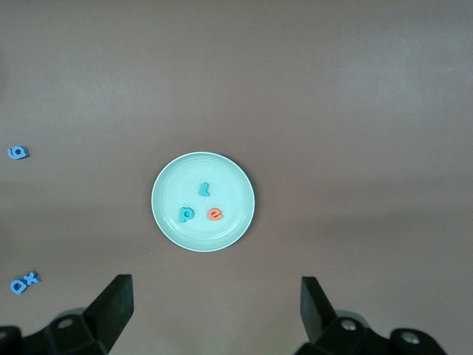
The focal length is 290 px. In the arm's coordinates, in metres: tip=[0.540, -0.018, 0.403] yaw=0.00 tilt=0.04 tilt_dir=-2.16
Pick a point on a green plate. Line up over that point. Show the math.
Green plate: at (174, 221)
Spot straight below the gripper: (235, 178)
Error right in the picture ≈ -0.125 m
Error up in the picture ≈ -0.088 m
Picture right, in the arm's axes = (cos(yaw), sin(yaw)) = (cos(0.00), sin(0.00)) = (1.000, 0.000)
Picture up, in the arm's axes = (-sin(yaw), cos(yaw)) = (0.000, 1.000)
Move = error right * picture right + error up * picture up = -0.125 * (1.000, 0.000) + (-0.088) * (0.000, 1.000) = (-0.125, -0.088) m
New position = tip + move = (0.540, -0.018) + (-0.125, -0.088) = (0.415, -0.106) m
Distance to move = sqrt((-0.125)^2 + (-0.088)^2) = 0.153 m
Lined up to begin with (within 0.02 m)? 0.153 >= 0.02, so no
